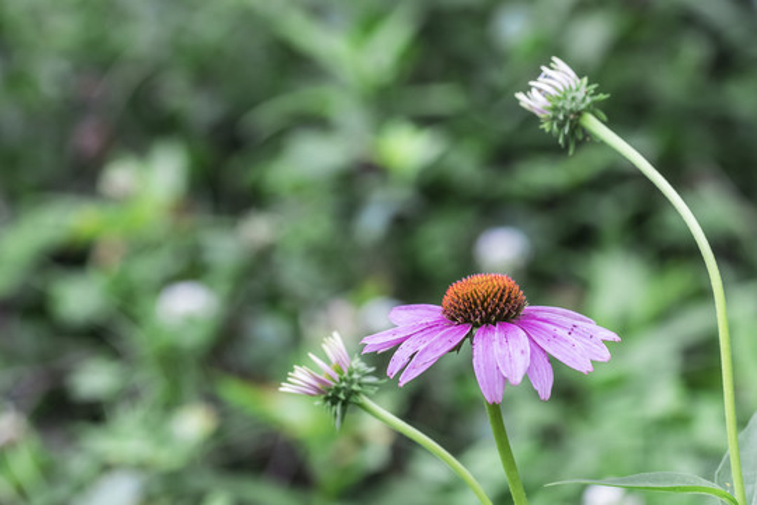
[INFO] the orange spiky center cone located at (482, 299) camera range (centimeters): 41.8
[INFO] the spot at pixel (503, 359) camera range (centimeters): 38.5
[INFO] the spot at pixel (597, 341) camera range (centimeters): 39.8
[INFO] the flower head located at (491, 335) camera range (centimeters): 40.2
[INFO] the drooping pink petal located at (579, 334) camera range (centimeters): 40.3
[INFO] the spot at pixel (349, 364) camera range (centimeters): 41.3
[INFO] direct distance the drooping pink petal located at (579, 334)–the flower head located at (491, 335) (centimeters): 3.1
